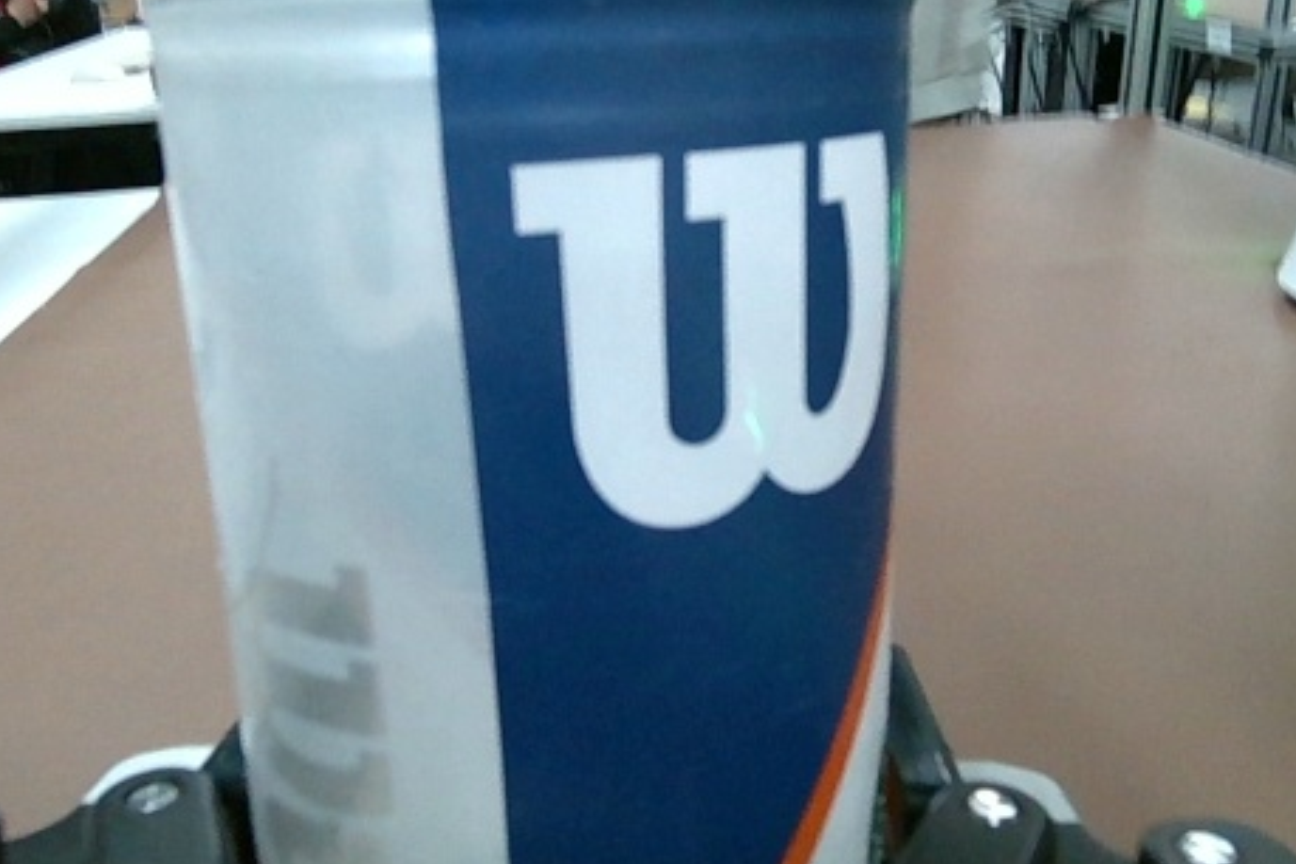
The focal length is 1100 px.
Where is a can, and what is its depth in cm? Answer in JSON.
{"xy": [535, 165], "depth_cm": 8.1}
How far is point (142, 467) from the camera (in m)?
0.64
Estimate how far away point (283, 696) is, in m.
0.10
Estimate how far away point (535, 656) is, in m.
0.09
